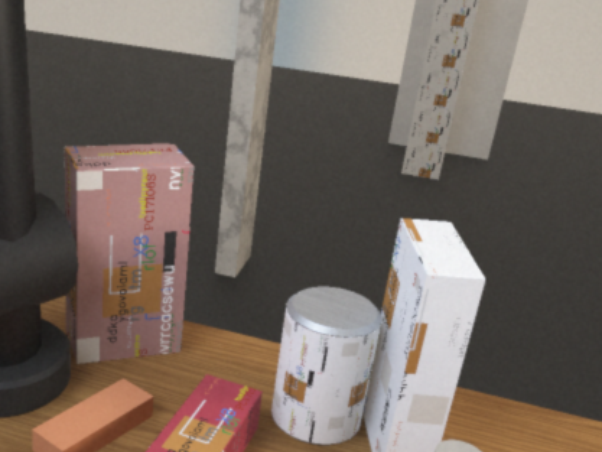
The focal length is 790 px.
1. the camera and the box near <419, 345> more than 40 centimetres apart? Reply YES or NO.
YES
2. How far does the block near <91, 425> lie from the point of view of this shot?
approximately 58.3 centimetres
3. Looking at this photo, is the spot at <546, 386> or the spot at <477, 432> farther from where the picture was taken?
the spot at <546, 386>
